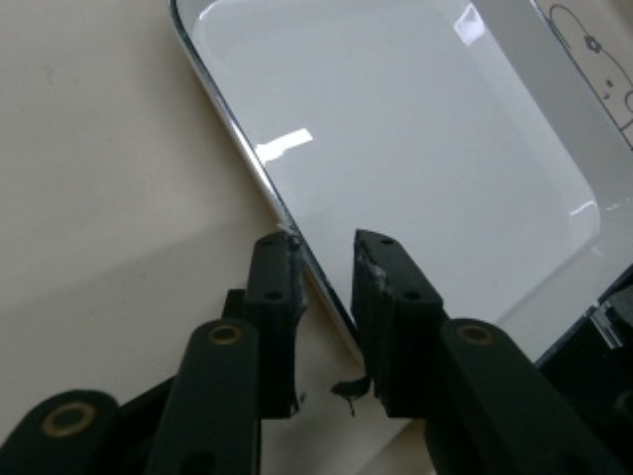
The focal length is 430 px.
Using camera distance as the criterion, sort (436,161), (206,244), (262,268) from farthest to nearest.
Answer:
(436,161), (206,244), (262,268)

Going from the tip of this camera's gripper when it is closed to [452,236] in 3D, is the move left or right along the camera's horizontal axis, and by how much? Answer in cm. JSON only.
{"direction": "right", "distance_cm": 4.6}

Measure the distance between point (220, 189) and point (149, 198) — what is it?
0.020 metres

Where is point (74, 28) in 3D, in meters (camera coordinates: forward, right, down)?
(0.118, -0.069, -0.060)

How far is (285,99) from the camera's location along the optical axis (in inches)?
5.59

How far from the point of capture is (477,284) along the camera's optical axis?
0.509 ft

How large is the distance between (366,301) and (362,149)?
0.245 ft

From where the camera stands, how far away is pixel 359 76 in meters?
0.160

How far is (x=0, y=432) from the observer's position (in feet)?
0.279

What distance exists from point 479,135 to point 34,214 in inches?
6.34

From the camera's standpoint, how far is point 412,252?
14.6 centimetres

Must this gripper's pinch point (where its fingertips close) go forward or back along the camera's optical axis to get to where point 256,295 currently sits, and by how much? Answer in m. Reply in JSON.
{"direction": "back", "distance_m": 0.039}

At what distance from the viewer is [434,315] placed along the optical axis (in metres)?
0.074

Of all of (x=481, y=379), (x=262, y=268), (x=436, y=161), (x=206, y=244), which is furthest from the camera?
(x=436, y=161)

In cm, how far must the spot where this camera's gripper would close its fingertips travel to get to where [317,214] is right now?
2.5

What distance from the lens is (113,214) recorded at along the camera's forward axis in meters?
0.108

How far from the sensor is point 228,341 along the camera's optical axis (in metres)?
0.066

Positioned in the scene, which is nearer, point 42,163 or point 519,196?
point 42,163

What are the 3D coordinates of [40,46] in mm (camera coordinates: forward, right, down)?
(112, -76, -52)

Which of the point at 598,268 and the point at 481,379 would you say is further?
the point at 598,268

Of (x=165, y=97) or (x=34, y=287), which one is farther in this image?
(x=165, y=97)

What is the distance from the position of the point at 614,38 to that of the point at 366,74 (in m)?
0.174

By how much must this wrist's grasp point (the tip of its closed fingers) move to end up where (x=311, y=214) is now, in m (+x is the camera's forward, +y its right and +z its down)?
(0.019, -0.004, -0.015)

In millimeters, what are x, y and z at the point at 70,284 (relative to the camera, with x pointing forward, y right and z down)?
(99, -59, 11)

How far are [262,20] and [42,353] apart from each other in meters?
0.123

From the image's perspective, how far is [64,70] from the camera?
0.113 metres

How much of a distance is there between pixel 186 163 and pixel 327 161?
4.6cm
